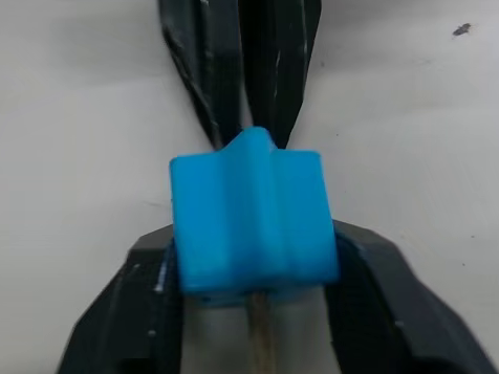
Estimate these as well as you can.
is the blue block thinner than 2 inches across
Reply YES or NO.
YES
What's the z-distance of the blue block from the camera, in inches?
2.9
